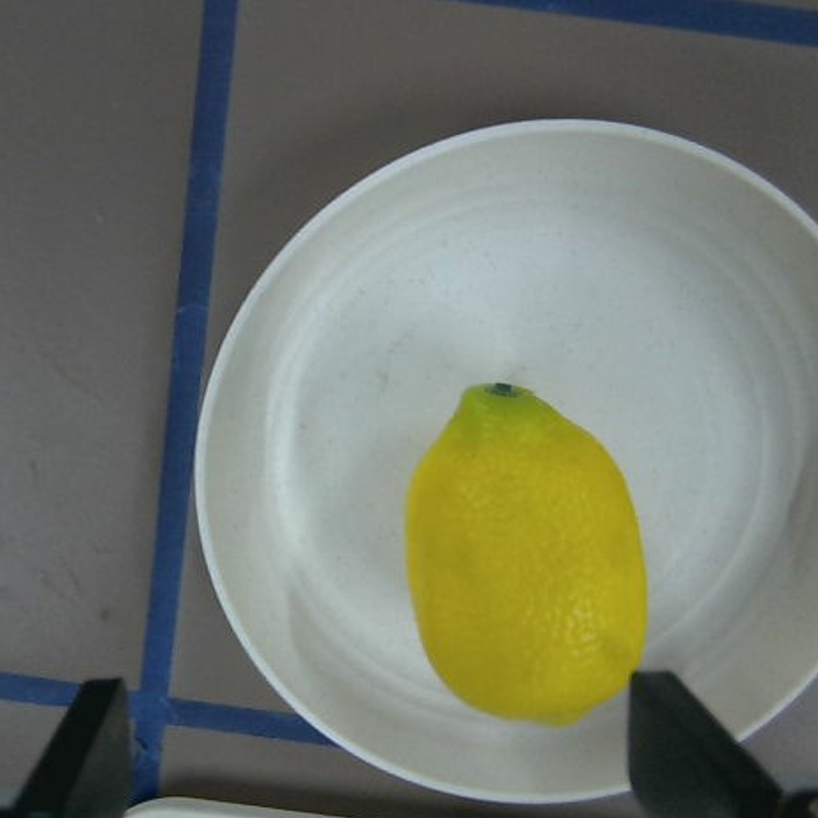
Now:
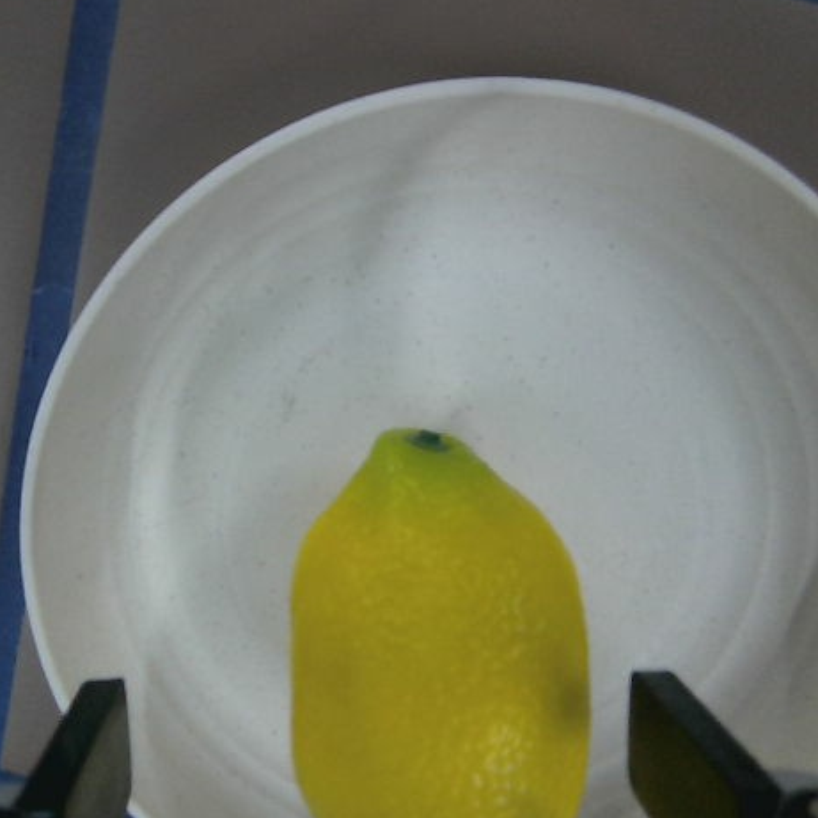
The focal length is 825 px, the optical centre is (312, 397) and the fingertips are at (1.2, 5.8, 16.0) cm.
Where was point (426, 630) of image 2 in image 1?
[522, 519]
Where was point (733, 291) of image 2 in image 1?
[717, 261]
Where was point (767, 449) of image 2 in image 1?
[756, 379]
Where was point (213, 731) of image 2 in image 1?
[343, 644]
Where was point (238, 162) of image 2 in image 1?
[342, 201]
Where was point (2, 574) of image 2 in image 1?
[164, 535]
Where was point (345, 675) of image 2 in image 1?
[466, 558]
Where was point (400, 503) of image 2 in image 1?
[490, 433]
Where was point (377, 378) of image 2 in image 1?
[450, 353]
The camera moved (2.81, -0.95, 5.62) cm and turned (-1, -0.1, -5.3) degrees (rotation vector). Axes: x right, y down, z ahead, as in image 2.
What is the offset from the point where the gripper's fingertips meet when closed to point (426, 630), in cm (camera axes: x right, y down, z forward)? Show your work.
Same point in image 1: (522, 519)
Lens distortion: small
With the camera's turn undone = (522, 519) rotated by (1, 0.1, 5.3) degrees = (512, 523)
Parallax in y = 523 - 630 = -107 px
Pixels from centre = 523 - 397 = 126 px
Depth = (focal length * move down - pixels from centre * move ahead) / parallax = (825 * (-0.95) - 126 * 5.62) / (-107) = (-783.75 - 708.12) / (-107) = -1491.87 / (-107) = 13.9 cm
Right of the camera = (x - centre x) * depth / focal length = (426 - 312) * 13.9 / 825 = 1.9 cm
Down from the camera = (y - centre y) * depth / focal length = (630 - 397) * 13.9 / 825 = 3.9 cm
From the fingertips = (right, down, depth) - fingertips = (1.9, 3.9, 13.9) - (1.2, 5.8, 16.0) = (0.7, -1.9, -2.1) cm
Between the fingers? no
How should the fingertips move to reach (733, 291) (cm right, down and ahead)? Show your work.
Same point in image 1: (717, 261)
Lens distortion: small
With the camera's turn undone = (717, 261) rotated by (1, 0.1, 5.3) degrees = (731, 284)
Parallax in y = 284 - 291 = -7 px, too small to triangulate
Depth by eye ~ 18.0 cm
Right of the camera = (x - centre x) * depth / focal length = (733 - 312) * 18.0 / 825 = 9.2 cm
Down from the camera = (y - centre y) * depth / focal length = (291 - 397) * 18.0 / 825 = -2.3 cm
From the fingertips = (right, down, depth) - fingertips = (9.2, -2.3, 18.0) - (1.2, 5.8, 16.0) = (8.0, -8.1, 2.0) cm
Between the fingers? no
